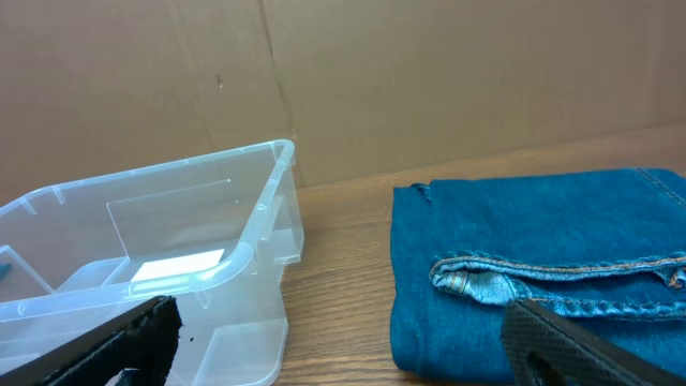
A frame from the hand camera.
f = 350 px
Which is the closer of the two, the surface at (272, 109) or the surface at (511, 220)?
The surface at (511, 220).
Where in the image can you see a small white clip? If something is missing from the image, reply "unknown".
unknown
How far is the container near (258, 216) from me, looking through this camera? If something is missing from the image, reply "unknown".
About 281 millimetres.
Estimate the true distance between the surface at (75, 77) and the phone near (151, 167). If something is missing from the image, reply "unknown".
unknown
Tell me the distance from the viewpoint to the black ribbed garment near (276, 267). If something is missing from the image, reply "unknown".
unknown
